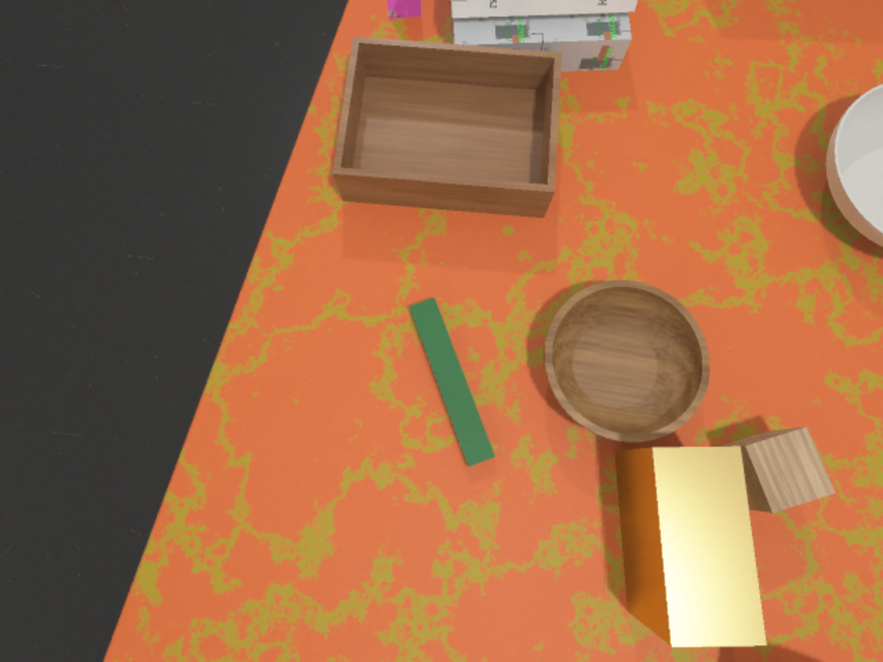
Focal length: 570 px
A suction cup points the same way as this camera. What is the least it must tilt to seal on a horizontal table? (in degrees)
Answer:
13
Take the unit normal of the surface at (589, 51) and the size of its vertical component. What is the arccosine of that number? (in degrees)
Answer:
90
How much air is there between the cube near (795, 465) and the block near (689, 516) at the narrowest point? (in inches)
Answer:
0.7
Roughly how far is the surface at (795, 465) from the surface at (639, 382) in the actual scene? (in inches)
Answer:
4.0
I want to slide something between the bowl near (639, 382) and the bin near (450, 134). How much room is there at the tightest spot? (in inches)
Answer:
2.7
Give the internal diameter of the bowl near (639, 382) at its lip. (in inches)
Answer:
3.8
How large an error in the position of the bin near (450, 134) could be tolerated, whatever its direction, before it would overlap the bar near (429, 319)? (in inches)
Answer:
2.8
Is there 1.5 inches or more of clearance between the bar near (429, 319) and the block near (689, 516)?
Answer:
yes
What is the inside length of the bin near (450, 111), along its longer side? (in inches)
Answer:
5.6
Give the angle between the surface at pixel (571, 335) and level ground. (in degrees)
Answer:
38
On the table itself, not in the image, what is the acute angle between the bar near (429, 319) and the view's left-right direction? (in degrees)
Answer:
70
